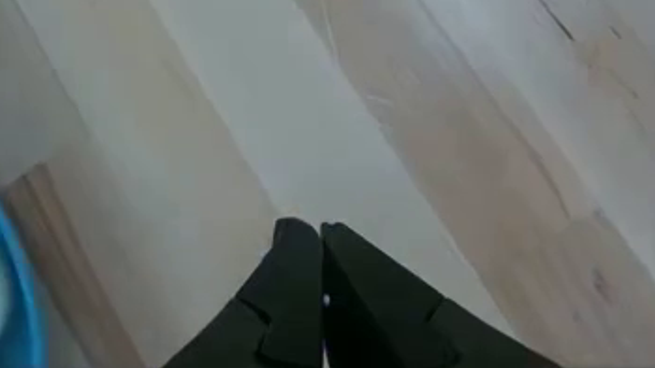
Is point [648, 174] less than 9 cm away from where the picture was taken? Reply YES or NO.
NO
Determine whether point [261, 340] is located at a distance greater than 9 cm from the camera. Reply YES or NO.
NO
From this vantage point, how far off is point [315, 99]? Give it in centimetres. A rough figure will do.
21
